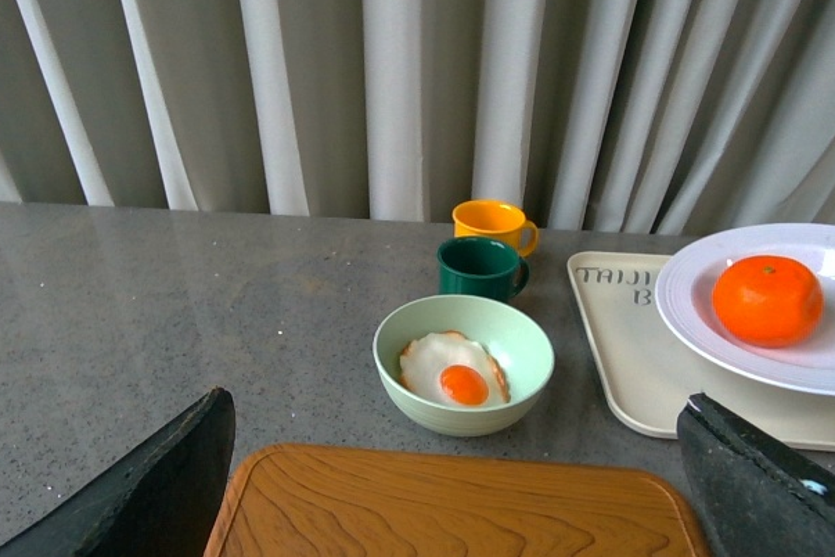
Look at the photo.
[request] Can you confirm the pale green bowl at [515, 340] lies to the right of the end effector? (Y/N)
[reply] Y
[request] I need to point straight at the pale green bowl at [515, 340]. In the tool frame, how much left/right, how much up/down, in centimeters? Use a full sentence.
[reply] The alignment correction needed for the pale green bowl at [515, 340] in the tool frame is 8 centimeters right and 18 centimeters down.
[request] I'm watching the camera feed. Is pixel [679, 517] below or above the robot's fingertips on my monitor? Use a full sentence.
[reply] In the picture, pixel [679, 517] is below the robot's fingertips.
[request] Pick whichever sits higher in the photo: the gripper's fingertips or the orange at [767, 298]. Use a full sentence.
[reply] In the photo, the orange at [767, 298] appears higher than the gripper's fingertips.
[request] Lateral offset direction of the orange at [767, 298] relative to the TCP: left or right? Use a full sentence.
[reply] For alignment with the orange at [767, 298], the direction of travel is right.
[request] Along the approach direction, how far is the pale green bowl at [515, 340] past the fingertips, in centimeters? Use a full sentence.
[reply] Along the tool axis, the pale green bowl at [515, 340] sits beyond the tool tip by 28 centimeters.
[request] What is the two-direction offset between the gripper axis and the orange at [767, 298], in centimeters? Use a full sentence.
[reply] In the end effector's frame, pointing the fingers straight at the orange at [767, 298] calls for a shift of 28 centimeters right and 15 centimeters down.
